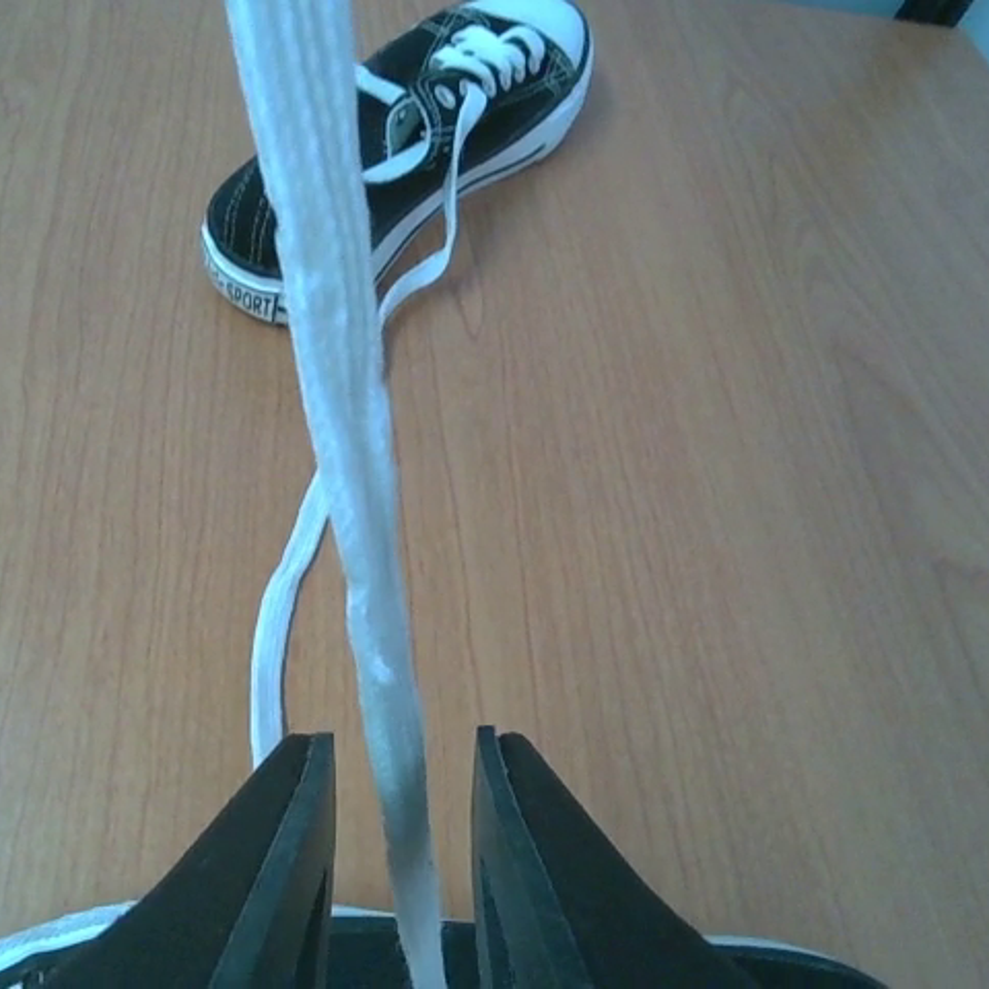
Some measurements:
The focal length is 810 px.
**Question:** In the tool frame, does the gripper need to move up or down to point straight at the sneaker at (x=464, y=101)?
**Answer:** up

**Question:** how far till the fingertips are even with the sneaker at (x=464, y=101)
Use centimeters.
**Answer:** roughly 27.1 cm

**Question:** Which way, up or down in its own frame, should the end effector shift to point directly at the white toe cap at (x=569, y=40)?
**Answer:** up

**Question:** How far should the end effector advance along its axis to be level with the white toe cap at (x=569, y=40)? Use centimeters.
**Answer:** roughly 36.4 cm

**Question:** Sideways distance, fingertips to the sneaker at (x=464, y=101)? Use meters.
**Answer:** right by 0.021 m

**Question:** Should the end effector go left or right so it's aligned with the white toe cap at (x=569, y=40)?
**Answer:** right

